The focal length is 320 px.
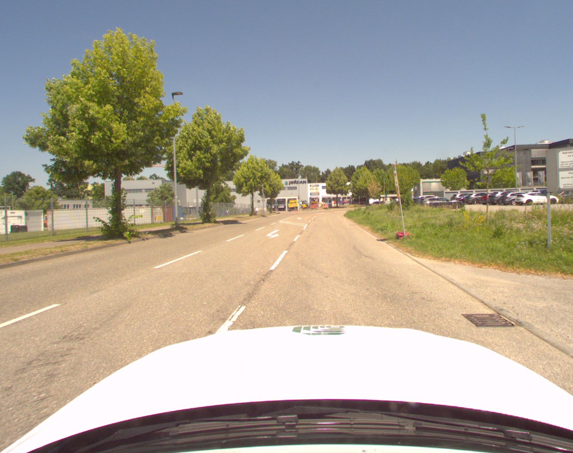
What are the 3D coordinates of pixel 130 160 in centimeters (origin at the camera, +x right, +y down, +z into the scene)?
(-657, -281, 1423)

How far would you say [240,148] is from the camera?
2565 cm

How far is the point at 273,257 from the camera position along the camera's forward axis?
31.3ft

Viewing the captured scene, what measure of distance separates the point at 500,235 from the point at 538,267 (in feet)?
11.2

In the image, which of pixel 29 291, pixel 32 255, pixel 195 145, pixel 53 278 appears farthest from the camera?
pixel 195 145

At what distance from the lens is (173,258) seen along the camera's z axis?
974 centimetres

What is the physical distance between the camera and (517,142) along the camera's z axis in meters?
39.3

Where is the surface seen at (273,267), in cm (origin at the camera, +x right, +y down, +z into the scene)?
(-29, 99, 807)

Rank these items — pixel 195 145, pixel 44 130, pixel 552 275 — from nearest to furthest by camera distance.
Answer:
pixel 552 275
pixel 44 130
pixel 195 145

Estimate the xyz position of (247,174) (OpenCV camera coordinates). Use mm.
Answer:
(-4478, -6280, 39152)

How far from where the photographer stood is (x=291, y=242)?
13.4 metres

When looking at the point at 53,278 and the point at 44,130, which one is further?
the point at 44,130

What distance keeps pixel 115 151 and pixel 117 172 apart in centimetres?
115

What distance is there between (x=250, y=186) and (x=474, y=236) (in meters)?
31.2

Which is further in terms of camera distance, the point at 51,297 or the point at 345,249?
the point at 345,249

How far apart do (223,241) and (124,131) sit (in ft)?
18.9

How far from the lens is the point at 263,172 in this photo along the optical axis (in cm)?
4051

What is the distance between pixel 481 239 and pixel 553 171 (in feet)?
10.5

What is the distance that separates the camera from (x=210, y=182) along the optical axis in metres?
25.4

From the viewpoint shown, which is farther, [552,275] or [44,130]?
[44,130]

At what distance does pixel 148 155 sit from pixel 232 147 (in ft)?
33.2

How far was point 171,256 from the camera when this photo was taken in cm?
1026

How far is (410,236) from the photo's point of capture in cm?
1193
